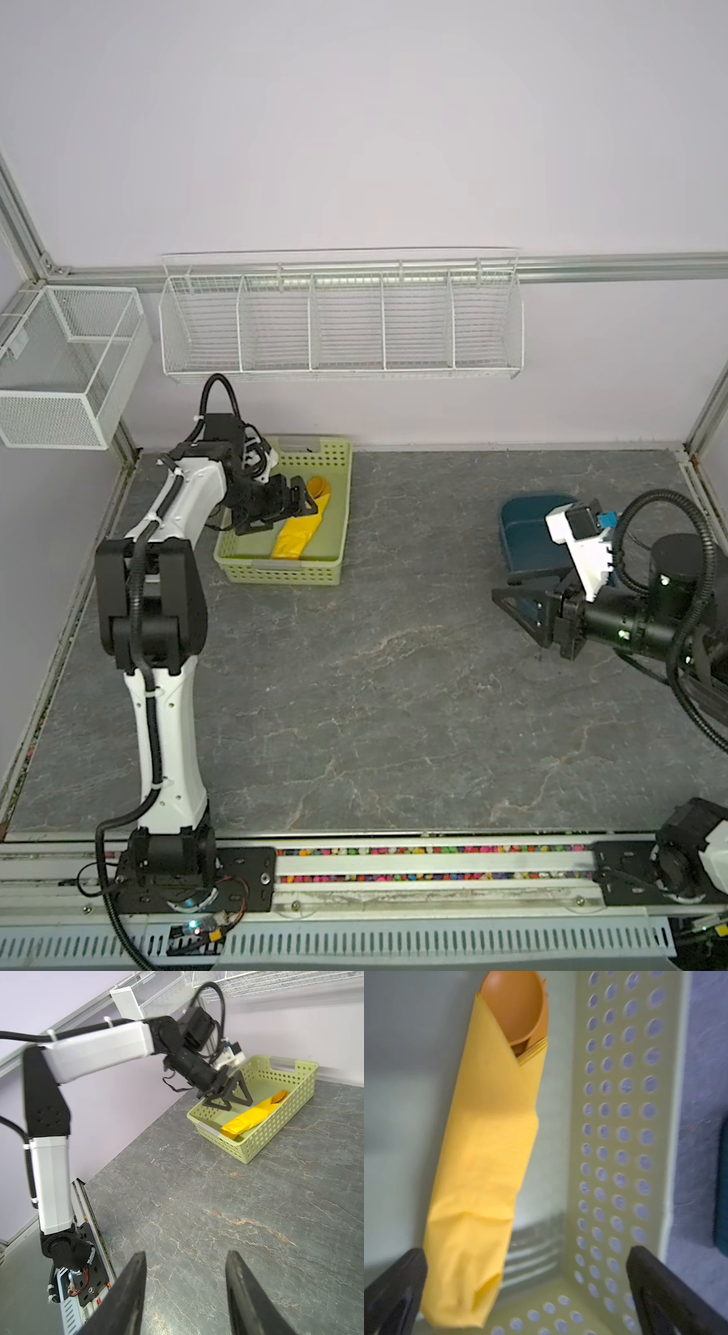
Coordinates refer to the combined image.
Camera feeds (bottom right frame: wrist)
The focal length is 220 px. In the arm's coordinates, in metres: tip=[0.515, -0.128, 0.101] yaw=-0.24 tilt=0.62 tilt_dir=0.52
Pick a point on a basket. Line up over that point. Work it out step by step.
Basket: pixel (615, 1133)
Going straight down, the gripper lands at: (483, 1218)
Gap right in the image ≈ 0.081 m
Gap up in the image ≈ 0.050 m
Image right, in the arm's axes = (cos(yaw), sin(yaw)) = (cos(-0.24), sin(-0.24)) = (0.971, -0.238)
Image up, in the arm's axes = (-sin(yaw), cos(yaw)) = (0.238, 0.971)
Move = gap right × image right + gap up × image up = 0.081 × (0.971, -0.238) + 0.050 × (0.238, 0.971) = (0.091, 0.029) m
New position = tip + move = (0.515, -0.128) + (0.091, 0.029) = (0.606, -0.099) m
Length of the move = √(0.091² + 0.029²) = 0.096 m
Lined up before moving (within 0.02 m)? 0.096 ≥ 0.02, so no
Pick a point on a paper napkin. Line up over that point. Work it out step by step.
Paper napkin: pixel (486, 1161)
Going straight down, the gripper lands at: (483, 1218)
Gap right in the image ≈ 0.001 m
Gap up in the image ≈ 0.034 m
Image right, in the arm's axes = (cos(yaw), sin(yaw)) = (cos(-0.24), sin(-0.24)) = (0.971, -0.238)
Image up, in the arm's axes = (-sin(yaw), cos(yaw)) = (0.238, 0.971)
Move = gap right × image right + gap up × image up = 0.001 × (0.971, -0.238) + 0.034 × (0.238, 0.971) = (0.009, 0.033) m
New position = tip + move = (0.515, -0.128) + (0.009, 0.033) = (0.524, -0.095) m
Length of the move = √(0.009² + 0.033²) = 0.034 m
Lined up before moving (within 0.02 m)? 0.034 ≥ 0.02, so no
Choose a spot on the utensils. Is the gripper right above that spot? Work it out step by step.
Utensils: pixel (512, 995)
Going straight down, the gripper lands at: (483, 1218)
Gap right in the image ≈ 0.016 m
Gap up in the image ≈ 0.127 m
Image right, in the arm's axes = (cos(yaw), sin(yaw)) = (cos(-0.24), sin(-0.24)) = (0.971, -0.238)
Image up, in the arm's axes = (-sin(yaw), cos(yaw)) = (0.238, 0.971)
Move = gap right × image right + gap up × image up = 0.016 × (0.971, -0.238) + 0.127 × (0.238, 0.971) = (0.046, 0.120) m
New position = tip + move = (0.515, -0.128) + (0.046, 0.120) = (0.561, -0.008) m
Length of the move = √(0.046² + 0.120²) = 0.129 m
Lined up (within 0.02 m)? 0.129 ≥ 0.02, so no
